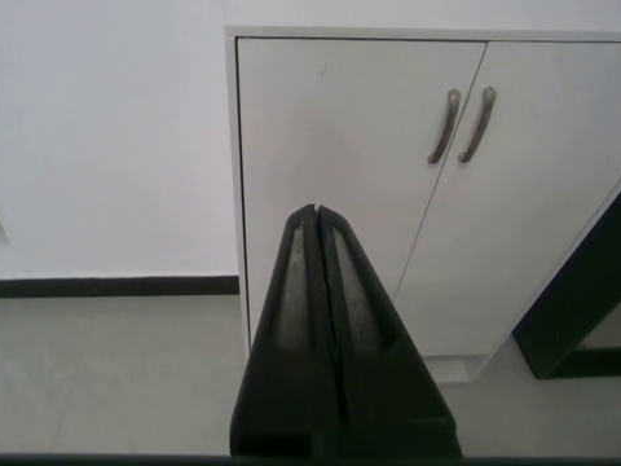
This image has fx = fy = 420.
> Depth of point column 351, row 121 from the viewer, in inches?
16.4 inches
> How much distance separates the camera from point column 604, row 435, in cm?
86.4 centimeters
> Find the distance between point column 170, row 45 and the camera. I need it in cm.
59.6 centimeters
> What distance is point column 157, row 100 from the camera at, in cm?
65.0 centimeters
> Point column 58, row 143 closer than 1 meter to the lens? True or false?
true
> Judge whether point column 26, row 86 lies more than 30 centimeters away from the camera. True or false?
true
